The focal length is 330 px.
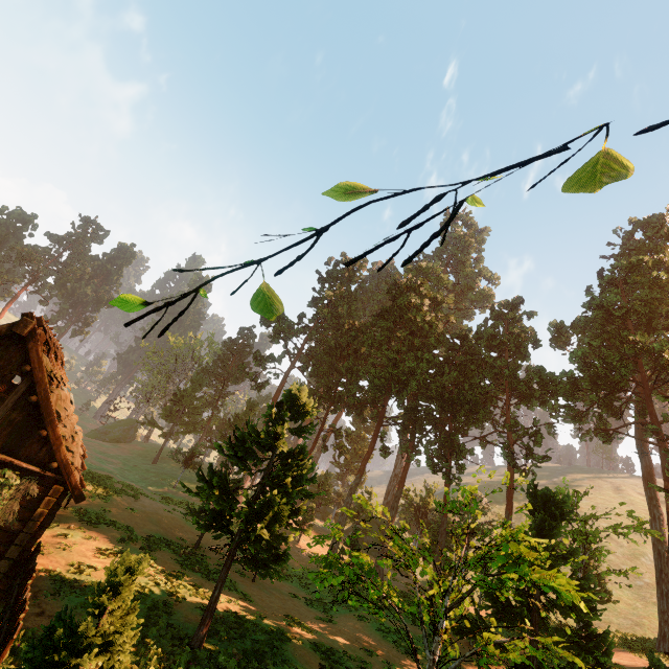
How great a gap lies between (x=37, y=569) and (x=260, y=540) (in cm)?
912

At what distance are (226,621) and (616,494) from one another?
246ft

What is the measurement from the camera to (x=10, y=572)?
420 inches

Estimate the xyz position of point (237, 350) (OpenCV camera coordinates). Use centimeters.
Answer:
(-1680, 282, 5812)

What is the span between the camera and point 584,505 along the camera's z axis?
178ft

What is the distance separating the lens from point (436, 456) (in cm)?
2877

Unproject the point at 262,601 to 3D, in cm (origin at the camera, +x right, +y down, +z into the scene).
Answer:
(-368, 1371, 1717)

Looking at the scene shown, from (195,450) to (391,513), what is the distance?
22868mm

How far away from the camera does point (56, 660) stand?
5500mm

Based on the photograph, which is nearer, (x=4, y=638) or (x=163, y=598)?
(x=4, y=638)

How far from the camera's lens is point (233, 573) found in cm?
2011

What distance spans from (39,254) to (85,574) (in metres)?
75.3

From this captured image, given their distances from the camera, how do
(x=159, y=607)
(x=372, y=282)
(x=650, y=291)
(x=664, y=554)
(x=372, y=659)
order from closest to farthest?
(x=159, y=607)
(x=372, y=659)
(x=664, y=554)
(x=650, y=291)
(x=372, y=282)

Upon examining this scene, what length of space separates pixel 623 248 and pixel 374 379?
108ft

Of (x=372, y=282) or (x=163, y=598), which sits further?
(x=372, y=282)

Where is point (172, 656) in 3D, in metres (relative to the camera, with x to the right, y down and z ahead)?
(-4.53, 9.05, 9.39)

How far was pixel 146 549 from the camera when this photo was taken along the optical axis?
58.3 ft

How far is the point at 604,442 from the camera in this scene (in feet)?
93.4

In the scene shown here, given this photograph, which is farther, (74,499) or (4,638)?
(74,499)

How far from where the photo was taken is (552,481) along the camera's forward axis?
7075 cm

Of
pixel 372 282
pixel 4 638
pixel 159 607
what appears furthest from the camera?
pixel 372 282

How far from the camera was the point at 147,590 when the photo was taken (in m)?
13.3

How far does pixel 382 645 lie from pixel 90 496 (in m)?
19.7
